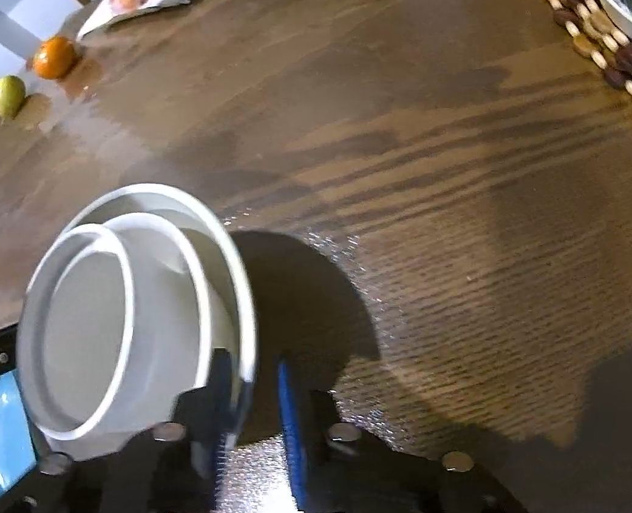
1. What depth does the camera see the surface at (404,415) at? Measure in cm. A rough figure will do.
The camera is 14 cm from the surface at (404,415).
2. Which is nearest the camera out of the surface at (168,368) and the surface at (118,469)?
Looks like the surface at (118,469).
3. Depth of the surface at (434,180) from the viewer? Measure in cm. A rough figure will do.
17 cm.
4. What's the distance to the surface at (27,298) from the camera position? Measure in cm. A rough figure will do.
Somewhere near 13 cm.
